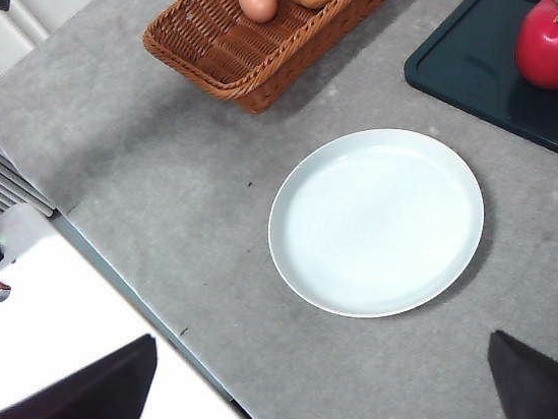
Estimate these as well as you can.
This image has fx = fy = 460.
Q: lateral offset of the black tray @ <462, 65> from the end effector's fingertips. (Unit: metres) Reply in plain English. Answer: The lateral shift required before the jaws line up with the black tray @ <462, 65> is 0.140 m to the right.
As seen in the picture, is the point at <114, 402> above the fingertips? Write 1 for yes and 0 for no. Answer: 0.
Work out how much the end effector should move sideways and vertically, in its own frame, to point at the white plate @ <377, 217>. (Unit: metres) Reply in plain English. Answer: To line the gripper up with the white plate @ <377, 217> in its own frame, it should move 0.048 m to the right and 0.059 m down.
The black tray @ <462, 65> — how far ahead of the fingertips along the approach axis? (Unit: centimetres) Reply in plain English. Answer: Looking down the gripper's axis, the fingertips are behind the black tray @ <462, 65> by 38.8 cm.
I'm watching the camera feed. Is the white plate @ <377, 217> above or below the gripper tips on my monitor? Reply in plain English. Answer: The white plate @ <377, 217> appears above the gripper tips in the shot.
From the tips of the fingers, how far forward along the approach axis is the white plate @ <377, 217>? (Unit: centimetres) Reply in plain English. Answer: The forward offset of the white plate @ <377, 217> from the gripper's fingertips along the approach axis is 28.3 cm.
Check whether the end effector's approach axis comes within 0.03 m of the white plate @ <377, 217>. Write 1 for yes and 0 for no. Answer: 0
